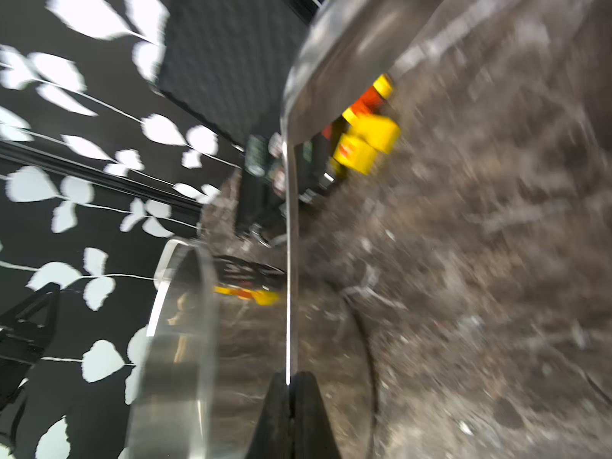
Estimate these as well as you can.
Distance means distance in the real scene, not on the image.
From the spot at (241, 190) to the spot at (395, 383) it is 43.7 centimeters.
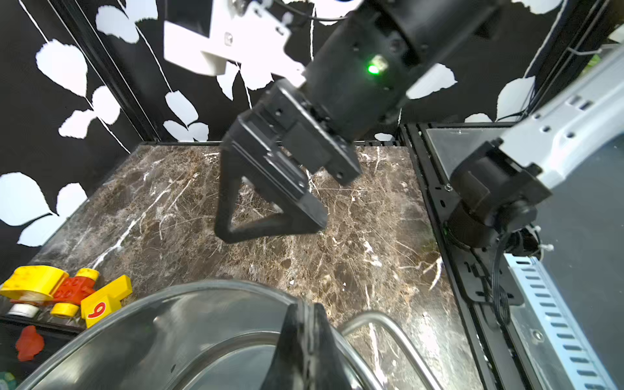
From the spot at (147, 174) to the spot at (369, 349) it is 56.2 centimeters.
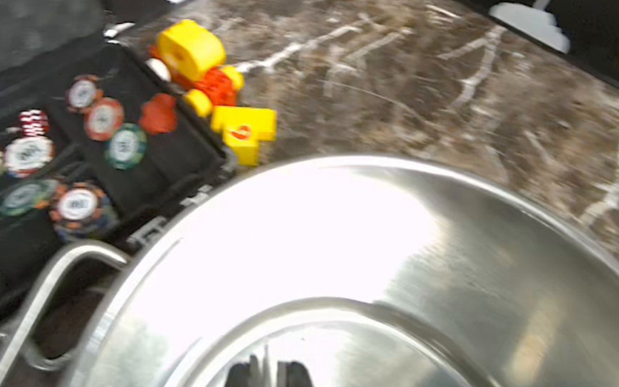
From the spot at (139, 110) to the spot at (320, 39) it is 23.2 centimeters.
